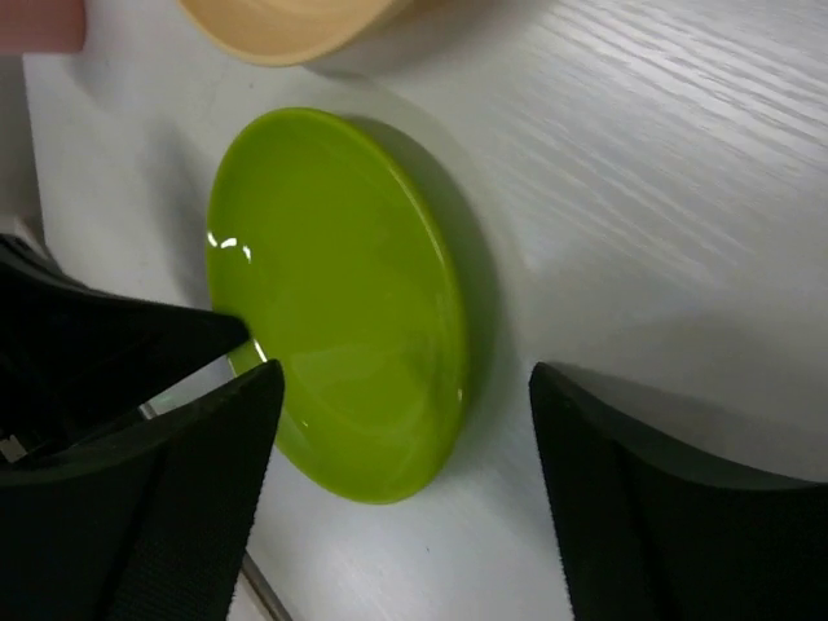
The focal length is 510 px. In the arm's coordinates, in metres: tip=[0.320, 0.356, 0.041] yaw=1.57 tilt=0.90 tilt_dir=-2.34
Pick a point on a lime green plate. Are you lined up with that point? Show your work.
Lime green plate: pixel (338, 298)
Spot straight below the gripper: (442, 355)
Error right in the image: about -0.052 m
Error up in the image: about 0.009 m
Image right, in the arm's axes = (cos(yaw), sin(yaw)) = (cos(1.57), sin(1.57)) = (0.001, 1.000)
Image up, in the arm's axes = (-sin(yaw), cos(yaw)) = (-1.000, 0.001)
Move = error right * image right + error up * image up = -0.052 * (0.001, 1.000) + 0.009 * (-1.000, 0.001) = (-0.009, -0.052) m
New position = tip + move = (0.320, 0.356) + (-0.009, -0.052) = (0.311, 0.304) m
Length of the move = sqrt((-0.009)^2 + (-0.052)^2) = 0.053 m
Lined up (within 0.02 m)? 0.053 >= 0.02, so no
